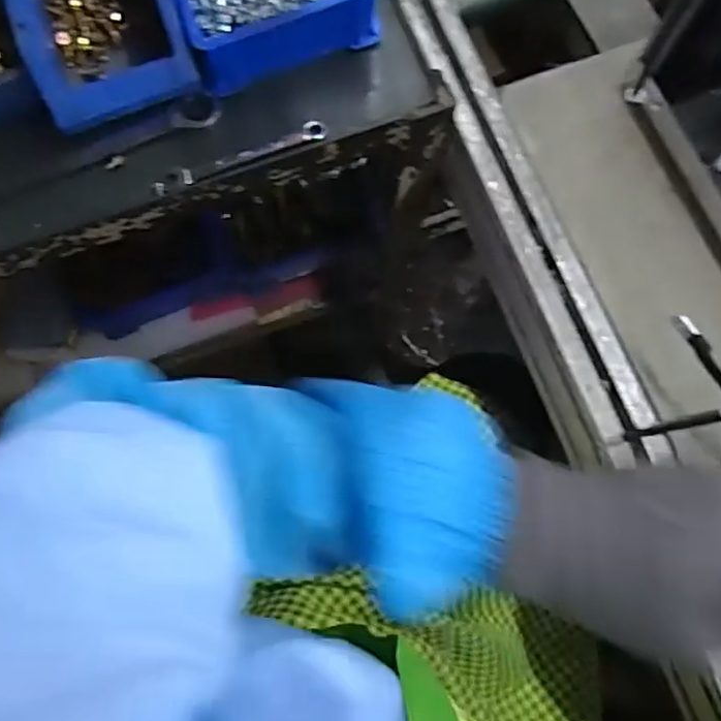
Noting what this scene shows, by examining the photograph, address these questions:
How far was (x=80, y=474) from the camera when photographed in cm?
21.6

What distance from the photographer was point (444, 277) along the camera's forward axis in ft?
3.439

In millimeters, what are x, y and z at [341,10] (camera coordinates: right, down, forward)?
(-14, -254, 461)

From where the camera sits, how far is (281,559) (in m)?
0.293

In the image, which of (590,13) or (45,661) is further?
(590,13)

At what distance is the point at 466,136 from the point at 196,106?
21.2cm

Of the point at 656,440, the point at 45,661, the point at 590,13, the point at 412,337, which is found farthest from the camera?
the point at 412,337

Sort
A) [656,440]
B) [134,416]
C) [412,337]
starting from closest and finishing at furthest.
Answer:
[134,416], [656,440], [412,337]

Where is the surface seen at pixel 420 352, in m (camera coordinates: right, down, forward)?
(0.098, -0.014, 1.104)

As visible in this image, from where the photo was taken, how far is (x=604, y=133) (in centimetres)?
51.3

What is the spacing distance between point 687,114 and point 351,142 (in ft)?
0.834

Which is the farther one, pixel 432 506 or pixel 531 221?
pixel 531 221

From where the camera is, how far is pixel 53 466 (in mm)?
211

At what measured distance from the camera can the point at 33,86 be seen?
447 mm

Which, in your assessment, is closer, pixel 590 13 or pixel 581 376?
pixel 581 376

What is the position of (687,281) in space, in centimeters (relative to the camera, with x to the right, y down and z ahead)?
(22.9, -5.7, 48.3)

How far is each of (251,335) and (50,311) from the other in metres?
0.275

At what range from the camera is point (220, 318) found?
2.844 feet

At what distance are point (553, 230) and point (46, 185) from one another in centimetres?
38.8

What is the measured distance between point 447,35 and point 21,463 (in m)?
0.472

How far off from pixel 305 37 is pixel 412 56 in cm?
9.3

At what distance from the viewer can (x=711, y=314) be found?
47.5 cm

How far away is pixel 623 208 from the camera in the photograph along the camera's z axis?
0.503m
